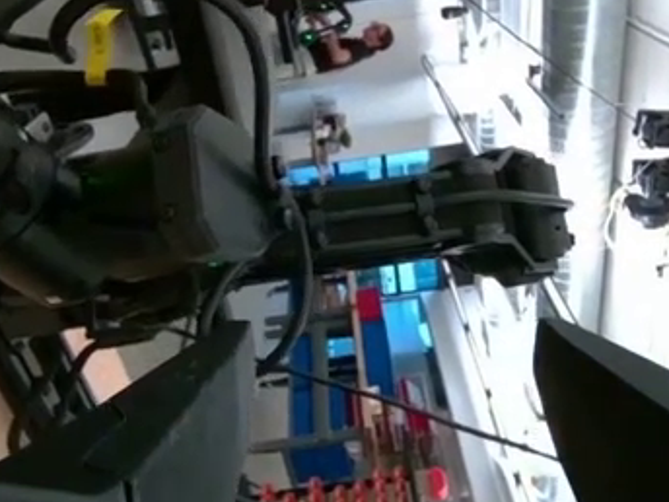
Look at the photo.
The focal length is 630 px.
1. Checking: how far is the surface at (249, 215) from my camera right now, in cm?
26.7
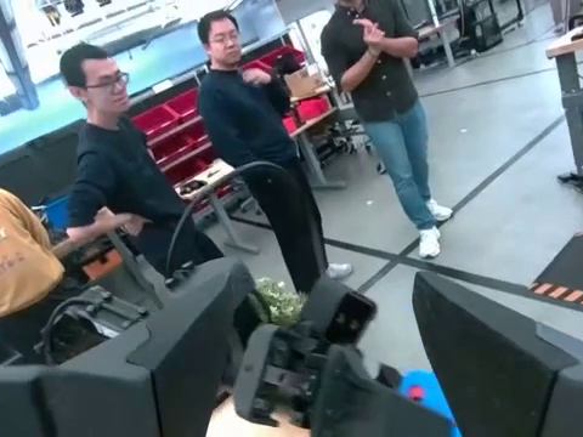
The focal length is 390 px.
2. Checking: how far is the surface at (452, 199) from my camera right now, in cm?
285.5
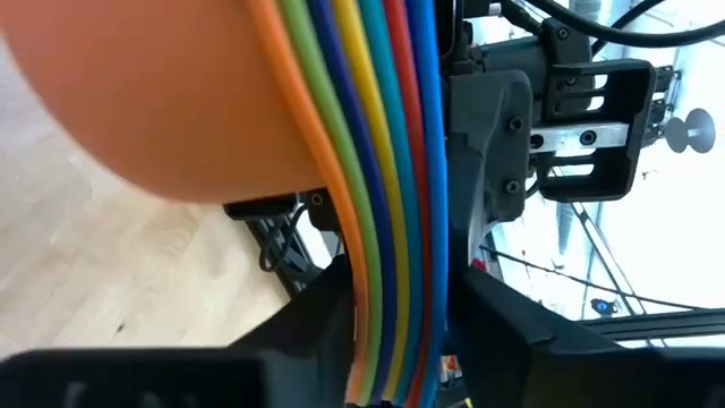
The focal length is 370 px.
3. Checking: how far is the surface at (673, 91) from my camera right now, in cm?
298.6
